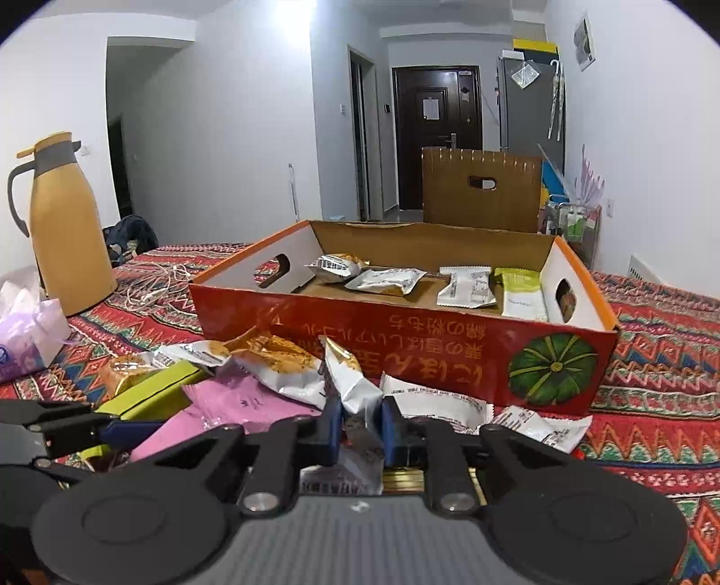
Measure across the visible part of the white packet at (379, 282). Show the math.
Real size ≈ 8.4 cm
Edge pixels: (346, 283), (417, 281)
Size in the image = √((417 - 346)² + (283 - 281)²) = 71 px
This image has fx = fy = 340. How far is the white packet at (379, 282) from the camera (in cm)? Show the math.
Depth = focal length × real size / size in the image = 340 × 8.4 / 71 = 40.2 cm
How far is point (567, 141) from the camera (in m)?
1.971
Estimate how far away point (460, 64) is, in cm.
326.1
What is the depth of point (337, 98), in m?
2.554
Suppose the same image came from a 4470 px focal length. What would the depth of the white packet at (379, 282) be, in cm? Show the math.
Depth = focal length × real size / size in the image = 4470 × 8.4 / 71 = 528.8 cm
